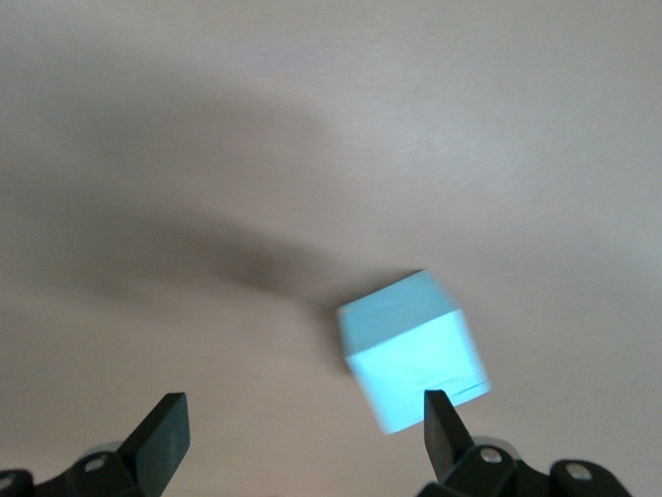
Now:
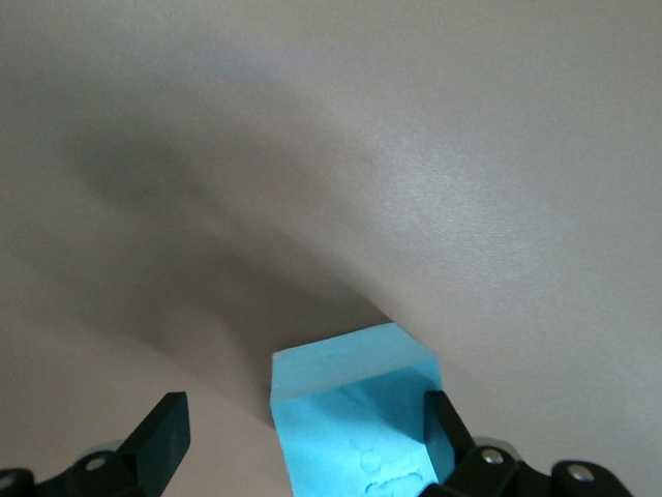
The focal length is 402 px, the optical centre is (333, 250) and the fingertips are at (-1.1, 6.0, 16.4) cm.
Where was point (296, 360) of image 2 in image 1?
[358, 314]
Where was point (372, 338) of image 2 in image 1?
[411, 288]
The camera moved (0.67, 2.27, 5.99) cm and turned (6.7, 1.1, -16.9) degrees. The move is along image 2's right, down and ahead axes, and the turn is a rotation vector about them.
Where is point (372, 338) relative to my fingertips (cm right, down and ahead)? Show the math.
Match in image 1: (411, 288)
Lens distortion: small, but the point shifts too little to triangulate reliably
Depth ≈ 18.2 cm
Right of the camera = (x − centre x) × depth / focal length = (372 − 333) × 18.2 / 402 = 1.8 cm
Down from the camera = (y − centre y) × depth / focal length = (338 − 250) × 18.2 / 402 = 4.0 cm
Offset = (right, down, depth) − fingertips = (1.8, 4.0, 18.2) − (-1.1, 6.0, 16.4) = (2.9, -2.0, 1.8) cm
Between the fingers? no
